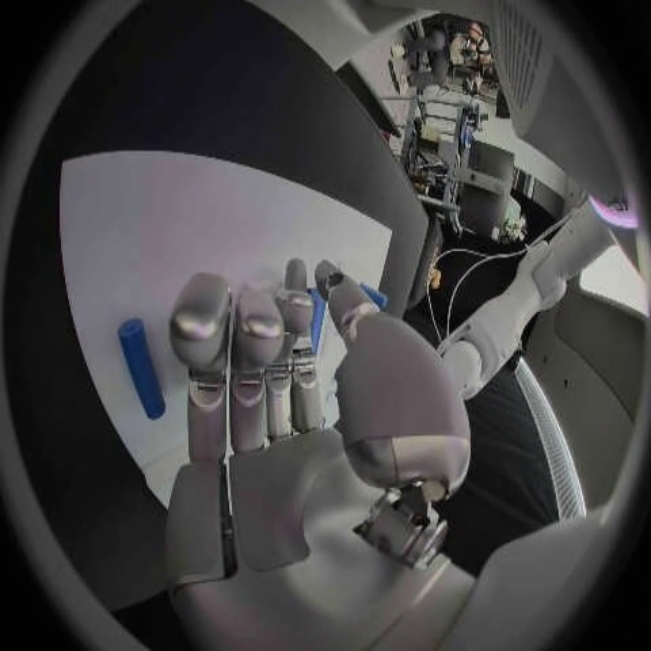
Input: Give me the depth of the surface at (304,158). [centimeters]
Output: roughly 12.2 centimeters
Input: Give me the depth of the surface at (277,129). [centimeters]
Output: roughly 9.6 centimeters
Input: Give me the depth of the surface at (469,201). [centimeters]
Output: roughly 85.9 centimeters
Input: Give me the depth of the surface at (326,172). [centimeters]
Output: roughly 14.4 centimeters
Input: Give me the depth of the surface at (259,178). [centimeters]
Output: roughly 10.2 centimeters
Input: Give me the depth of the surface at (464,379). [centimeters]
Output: roughly 26.1 centimeters
